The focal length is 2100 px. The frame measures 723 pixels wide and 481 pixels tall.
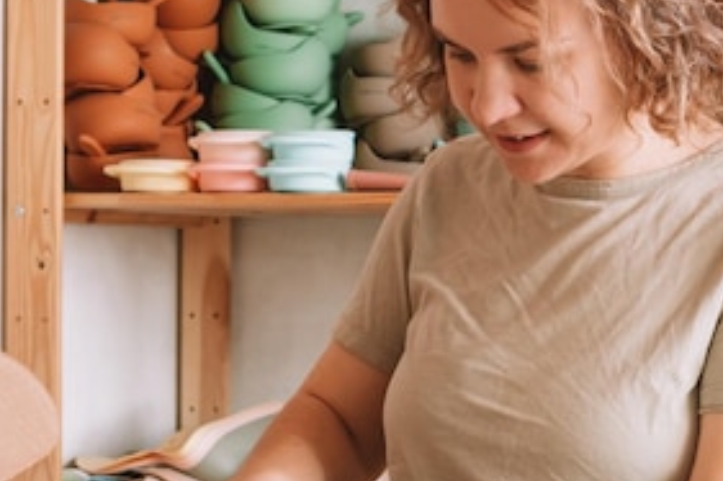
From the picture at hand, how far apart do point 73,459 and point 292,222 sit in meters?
0.54

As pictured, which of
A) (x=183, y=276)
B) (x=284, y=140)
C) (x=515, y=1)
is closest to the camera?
(x=515, y=1)

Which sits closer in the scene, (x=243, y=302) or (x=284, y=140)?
(x=284, y=140)

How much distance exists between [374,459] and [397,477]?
125mm

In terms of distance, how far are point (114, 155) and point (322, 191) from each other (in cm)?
32

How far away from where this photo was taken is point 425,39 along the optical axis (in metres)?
1.76

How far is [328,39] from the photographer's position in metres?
3.04

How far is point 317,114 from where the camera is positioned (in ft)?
9.91

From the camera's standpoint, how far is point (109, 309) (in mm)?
3188

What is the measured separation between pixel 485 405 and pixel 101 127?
1396mm

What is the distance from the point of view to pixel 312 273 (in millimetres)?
3314

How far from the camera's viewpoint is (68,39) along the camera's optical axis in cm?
293

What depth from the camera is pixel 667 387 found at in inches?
61.6

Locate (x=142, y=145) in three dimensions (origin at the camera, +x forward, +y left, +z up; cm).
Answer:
(295, 31, 13)

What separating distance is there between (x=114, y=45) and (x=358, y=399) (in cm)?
121

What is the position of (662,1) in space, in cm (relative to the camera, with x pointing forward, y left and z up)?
(157, -22, 18)

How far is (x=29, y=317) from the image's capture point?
2.89 m

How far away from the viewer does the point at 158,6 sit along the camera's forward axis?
3024 mm

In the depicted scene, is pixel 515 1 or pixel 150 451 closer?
pixel 515 1

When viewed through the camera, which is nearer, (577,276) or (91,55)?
(577,276)

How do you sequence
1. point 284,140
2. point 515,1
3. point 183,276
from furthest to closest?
point 183,276 > point 284,140 > point 515,1

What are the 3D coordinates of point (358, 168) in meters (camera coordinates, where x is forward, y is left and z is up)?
(3.00, 0.00, 0.10)

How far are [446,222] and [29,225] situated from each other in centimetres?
124
